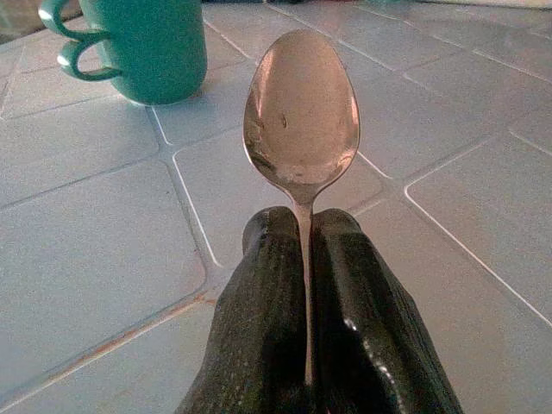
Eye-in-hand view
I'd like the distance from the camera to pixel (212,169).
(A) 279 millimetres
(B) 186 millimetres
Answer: B
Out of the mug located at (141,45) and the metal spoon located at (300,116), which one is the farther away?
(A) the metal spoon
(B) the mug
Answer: B
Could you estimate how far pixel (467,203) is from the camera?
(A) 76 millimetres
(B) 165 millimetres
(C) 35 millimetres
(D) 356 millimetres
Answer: B
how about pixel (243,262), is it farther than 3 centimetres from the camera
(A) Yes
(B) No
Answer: A
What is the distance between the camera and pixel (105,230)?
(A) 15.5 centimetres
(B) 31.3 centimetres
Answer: A
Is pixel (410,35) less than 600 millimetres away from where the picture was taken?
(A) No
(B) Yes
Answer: B
